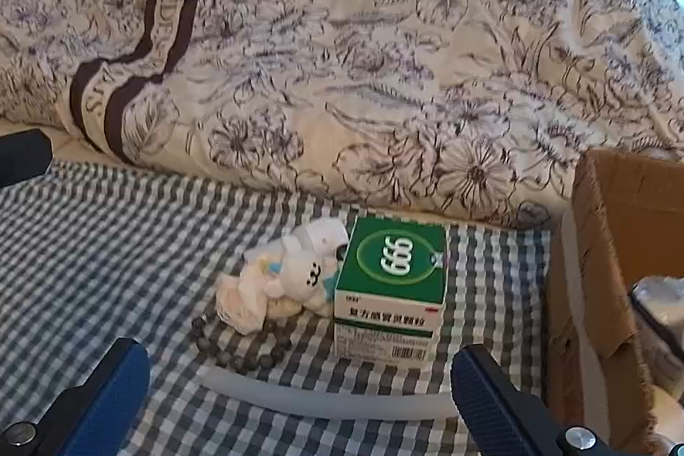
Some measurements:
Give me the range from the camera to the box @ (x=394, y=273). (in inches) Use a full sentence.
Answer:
Looking through the camera, the box @ (x=394, y=273) is about 12.0 in away.
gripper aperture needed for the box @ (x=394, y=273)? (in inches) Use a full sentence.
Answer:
A gripper closing on the box @ (x=394, y=273) needs an opening of about 2.9 in.
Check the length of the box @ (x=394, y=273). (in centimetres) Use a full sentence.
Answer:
In real life, the box @ (x=394, y=273) is about 11.4 cm long.
